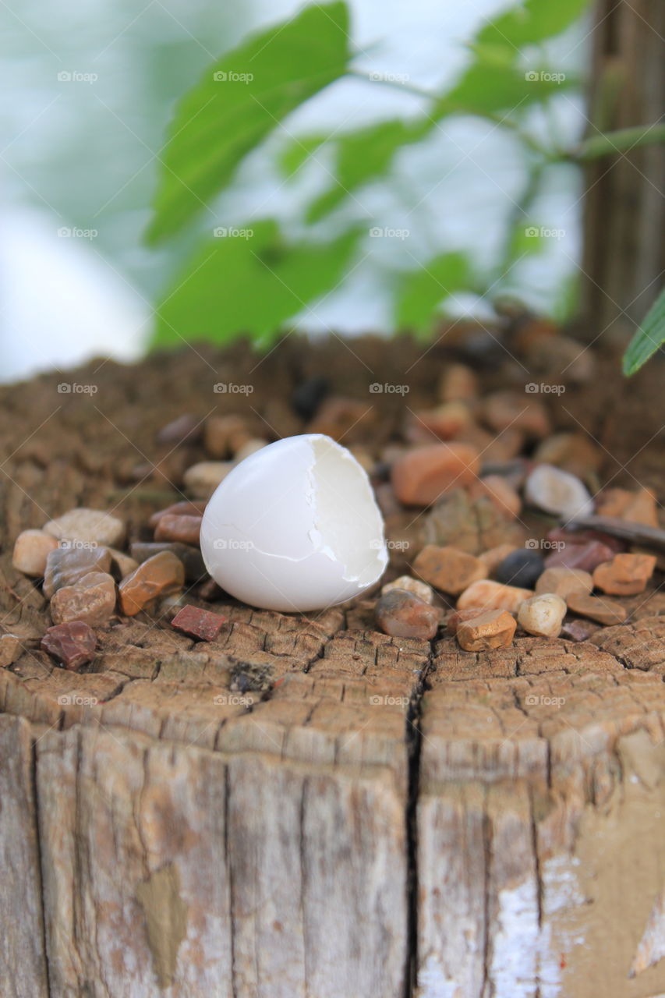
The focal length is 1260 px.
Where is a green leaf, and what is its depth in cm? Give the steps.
Location: (248, 285)
Edge pixels: (158, 320), (355, 239)
Span in pixels = √((355 - 158)² + (320 - 239)²) = 213 px
Actual span ≈ 5.1 cm
Depth = focal length · actual span / span in pixels = 1260 · 5.1 / 213 = 30.2 cm
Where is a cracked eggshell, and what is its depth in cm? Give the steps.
Location: (295, 527)
Edge pixels: (203, 553), (376, 505)
Span in pixels = √((376 - 203)² + (553 - 505)²) = 180 px
Actual span ≈ 2.9 cm
Depth = focal length · actual span / span in pixels = 1260 · 2.9 / 180 = 20.3 cm
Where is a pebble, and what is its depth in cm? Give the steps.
Location: (433, 472)
Edge pixels: (392, 486), (477, 455)
Span in pixels = √((477 - 392)² + (486 - 455)²) = 90 px
Actual span ≈ 1.7 cm
Depth = focal length · actual span / span in pixels = 1260 · 1.7 / 90 = 23.8 cm
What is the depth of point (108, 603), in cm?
20.3
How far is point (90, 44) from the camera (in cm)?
36.1
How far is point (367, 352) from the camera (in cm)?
29.9
